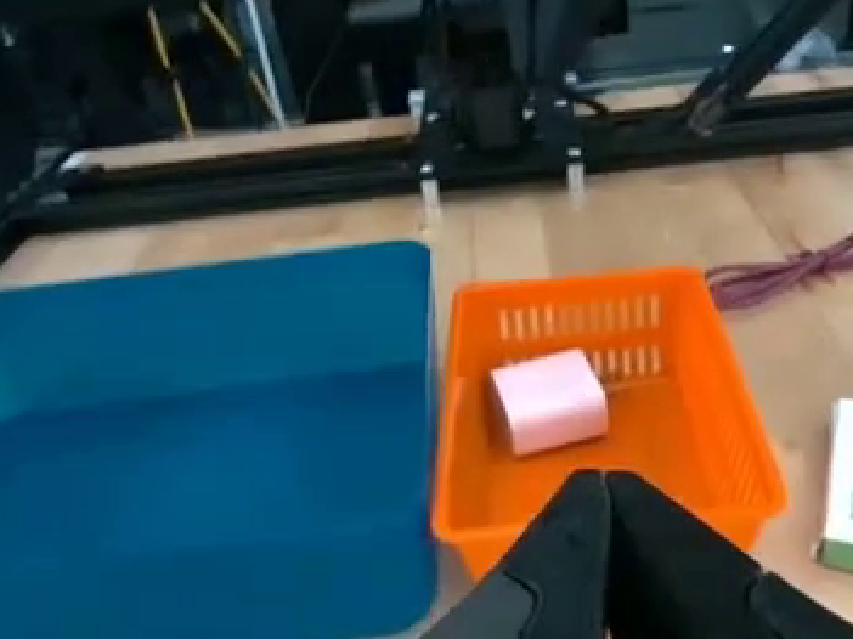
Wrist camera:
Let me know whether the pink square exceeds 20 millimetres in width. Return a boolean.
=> True
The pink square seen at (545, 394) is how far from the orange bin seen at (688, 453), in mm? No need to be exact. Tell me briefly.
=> Around 67 millimetres, point to point.
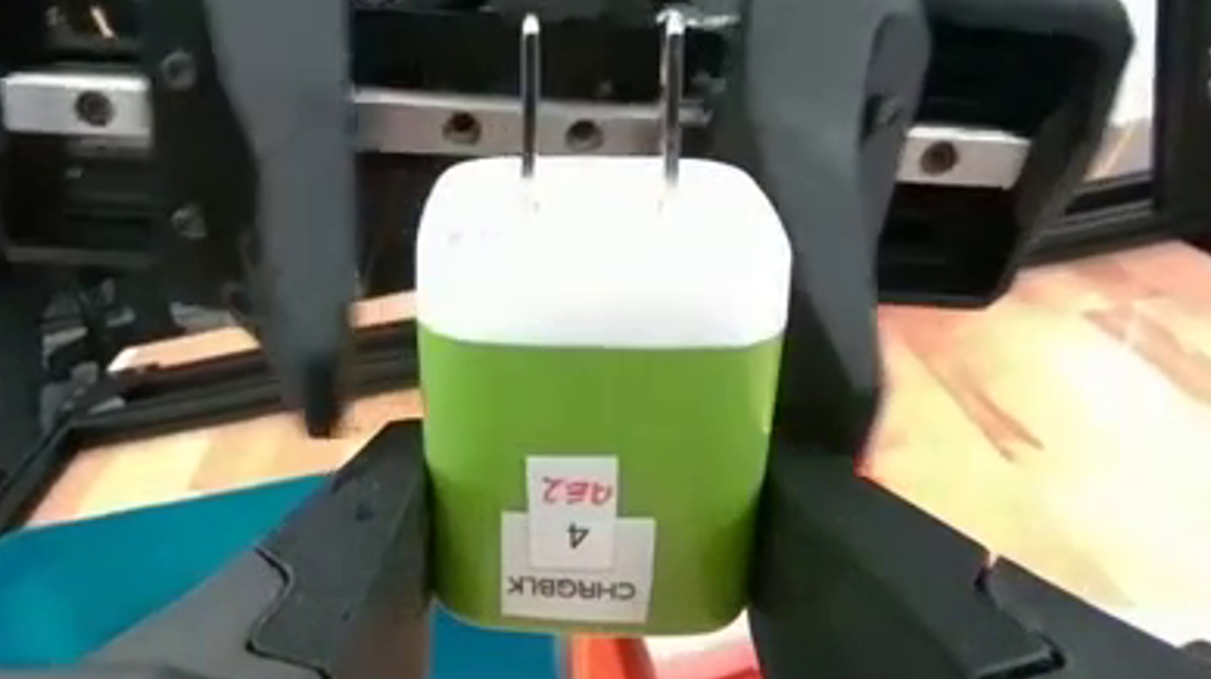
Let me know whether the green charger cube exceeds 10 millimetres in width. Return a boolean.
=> True
